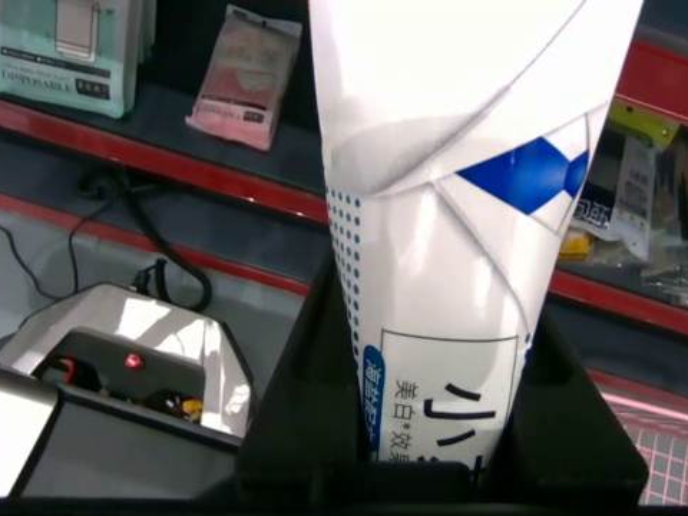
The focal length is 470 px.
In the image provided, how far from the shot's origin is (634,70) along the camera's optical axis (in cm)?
29.2

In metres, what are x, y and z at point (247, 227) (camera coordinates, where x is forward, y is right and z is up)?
(1.123, -0.227, 0.072)

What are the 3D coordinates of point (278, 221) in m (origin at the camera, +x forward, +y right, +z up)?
(1.120, -0.153, 0.085)

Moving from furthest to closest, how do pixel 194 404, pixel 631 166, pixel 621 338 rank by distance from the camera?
pixel 621 338 > pixel 194 404 > pixel 631 166

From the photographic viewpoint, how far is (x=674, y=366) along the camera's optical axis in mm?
1108

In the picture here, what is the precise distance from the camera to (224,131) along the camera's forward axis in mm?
691

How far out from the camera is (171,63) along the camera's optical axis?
0.746 m

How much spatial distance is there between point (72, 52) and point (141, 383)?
0.559 meters

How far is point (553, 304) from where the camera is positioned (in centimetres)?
112.1

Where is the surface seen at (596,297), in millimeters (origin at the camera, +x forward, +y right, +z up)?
(702, 393, -62)

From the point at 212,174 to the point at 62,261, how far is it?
2.161 feet

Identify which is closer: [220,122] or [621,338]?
[220,122]

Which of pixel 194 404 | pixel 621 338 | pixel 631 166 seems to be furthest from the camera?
pixel 621 338

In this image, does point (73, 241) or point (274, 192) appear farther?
point (73, 241)

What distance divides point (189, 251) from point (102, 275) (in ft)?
0.720

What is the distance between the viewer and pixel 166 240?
1118 millimetres

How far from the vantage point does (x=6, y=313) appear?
44.23 inches

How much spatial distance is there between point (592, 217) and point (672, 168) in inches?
8.35

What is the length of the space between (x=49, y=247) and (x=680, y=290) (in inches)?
51.36

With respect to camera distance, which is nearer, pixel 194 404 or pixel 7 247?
pixel 194 404

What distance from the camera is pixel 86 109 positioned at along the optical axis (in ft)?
2.323

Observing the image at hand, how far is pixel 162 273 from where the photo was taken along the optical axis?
1104 mm

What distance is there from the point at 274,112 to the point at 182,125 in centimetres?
14.0
